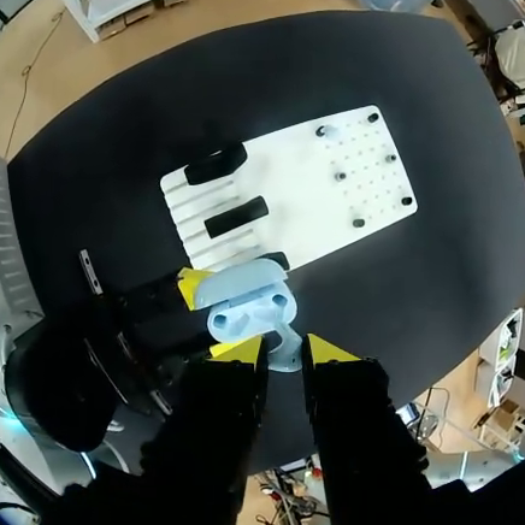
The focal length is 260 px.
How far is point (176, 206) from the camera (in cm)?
26.2
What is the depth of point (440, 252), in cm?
34.9
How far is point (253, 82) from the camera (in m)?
0.274
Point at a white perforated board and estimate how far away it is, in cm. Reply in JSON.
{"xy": [293, 169], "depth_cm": 28.6}
